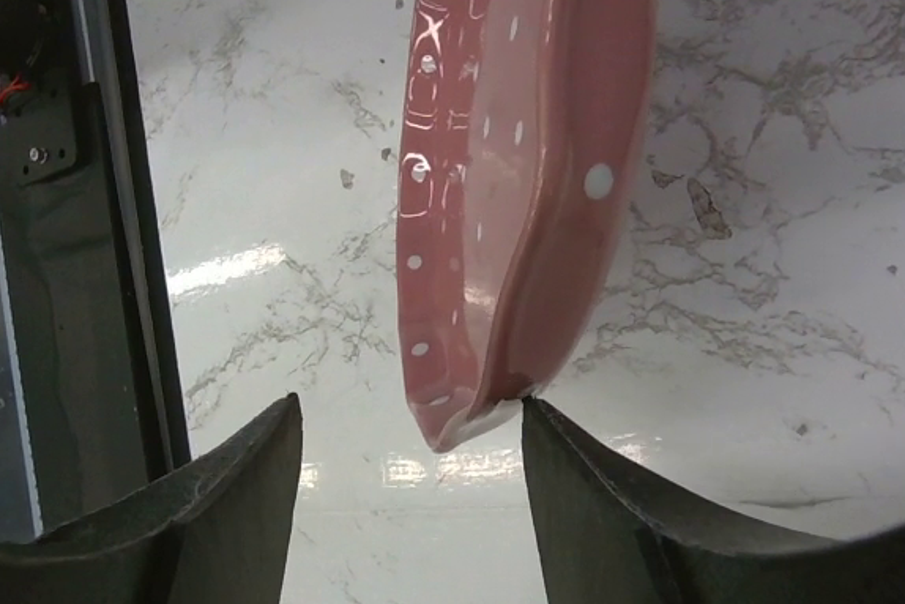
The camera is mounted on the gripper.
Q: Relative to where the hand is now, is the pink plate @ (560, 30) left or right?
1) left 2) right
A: 2
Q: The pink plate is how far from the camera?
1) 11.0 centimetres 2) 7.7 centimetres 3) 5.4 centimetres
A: 1
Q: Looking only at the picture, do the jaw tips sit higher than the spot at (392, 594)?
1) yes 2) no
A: 1
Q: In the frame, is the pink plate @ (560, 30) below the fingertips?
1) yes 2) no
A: 2
